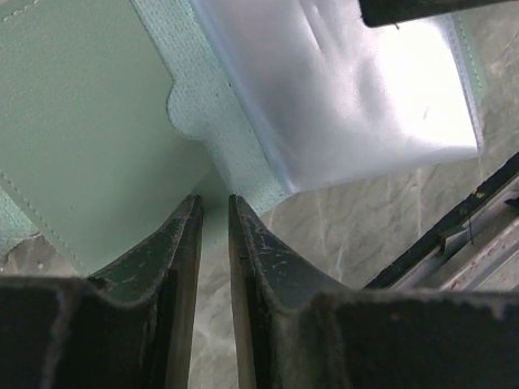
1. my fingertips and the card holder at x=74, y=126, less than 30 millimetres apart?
No
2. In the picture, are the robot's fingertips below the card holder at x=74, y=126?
Yes
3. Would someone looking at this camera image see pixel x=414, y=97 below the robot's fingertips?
No
